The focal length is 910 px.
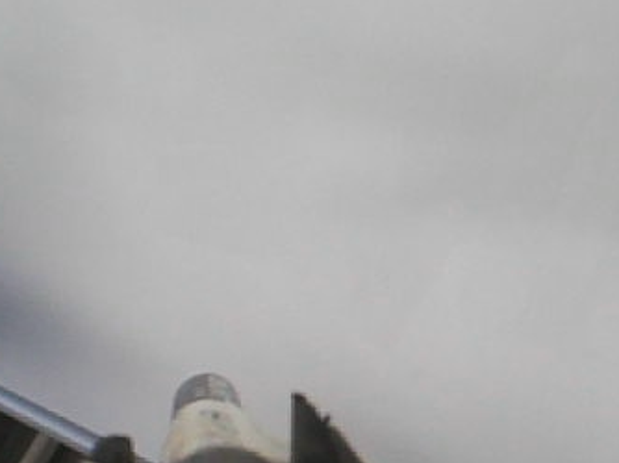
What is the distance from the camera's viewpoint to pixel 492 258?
0.957 feet

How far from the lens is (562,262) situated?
280 mm

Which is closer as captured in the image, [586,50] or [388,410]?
[586,50]

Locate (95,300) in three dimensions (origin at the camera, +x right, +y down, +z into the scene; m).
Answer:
(-0.100, 0.033, 0.421)

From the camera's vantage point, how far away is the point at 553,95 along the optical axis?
0.847 feet

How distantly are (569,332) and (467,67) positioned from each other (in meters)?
0.087

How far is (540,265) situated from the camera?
0.284m

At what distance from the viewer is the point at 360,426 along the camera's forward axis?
1.195 feet

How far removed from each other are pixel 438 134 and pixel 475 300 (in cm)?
5.8

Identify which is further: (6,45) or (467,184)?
(6,45)

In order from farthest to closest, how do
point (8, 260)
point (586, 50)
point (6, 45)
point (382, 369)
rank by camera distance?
point (8, 260) > point (6, 45) > point (382, 369) > point (586, 50)

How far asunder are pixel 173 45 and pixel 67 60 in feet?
0.192

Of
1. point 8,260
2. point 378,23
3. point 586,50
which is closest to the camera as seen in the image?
point 586,50

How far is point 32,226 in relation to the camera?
0.421 m

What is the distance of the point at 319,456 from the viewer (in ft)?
0.354

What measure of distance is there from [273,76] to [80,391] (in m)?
0.233

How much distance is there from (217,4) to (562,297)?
0.475 feet

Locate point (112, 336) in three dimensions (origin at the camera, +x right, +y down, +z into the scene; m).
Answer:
(-0.094, 0.050, 0.428)

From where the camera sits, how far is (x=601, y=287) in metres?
0.277

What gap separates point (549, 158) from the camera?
0.267 meters

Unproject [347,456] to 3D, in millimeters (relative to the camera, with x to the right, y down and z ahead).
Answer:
(4, 26, 105)

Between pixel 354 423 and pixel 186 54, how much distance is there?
158 millimetres

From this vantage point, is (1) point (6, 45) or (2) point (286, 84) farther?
(1) point (6, 45)
